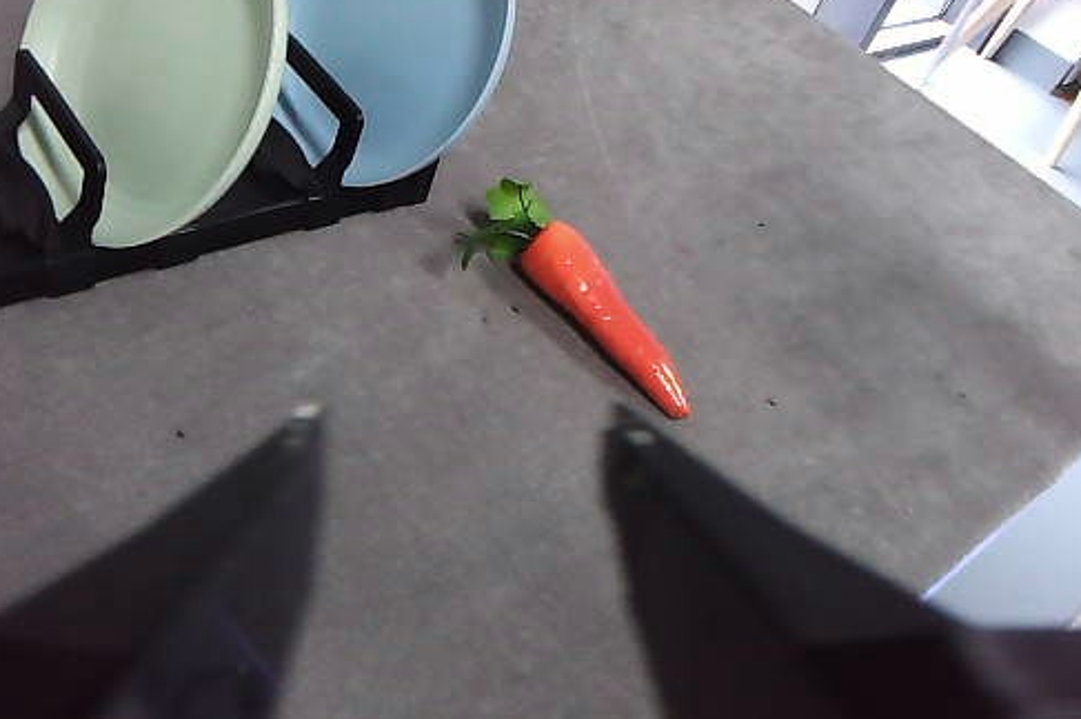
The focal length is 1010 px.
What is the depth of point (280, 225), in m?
0.600
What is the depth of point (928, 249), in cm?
80.4
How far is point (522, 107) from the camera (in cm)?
79.2
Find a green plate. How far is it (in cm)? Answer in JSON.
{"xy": [156, 25], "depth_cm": 55.2}
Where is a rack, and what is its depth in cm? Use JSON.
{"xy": [3, 251], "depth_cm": 52.3}
